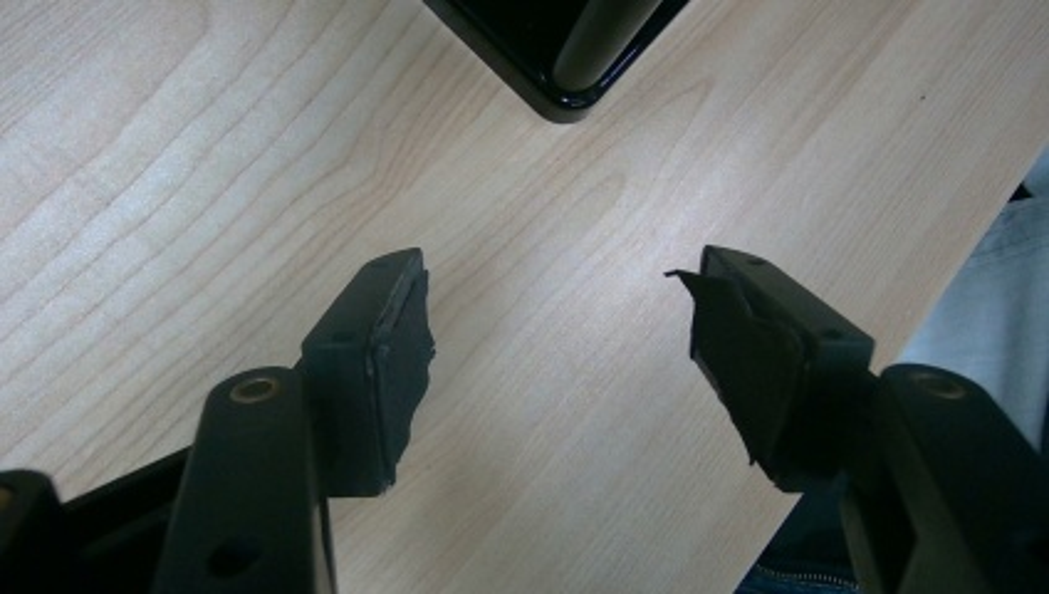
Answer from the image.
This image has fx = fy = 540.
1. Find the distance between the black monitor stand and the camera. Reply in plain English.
6.1 inches or so.
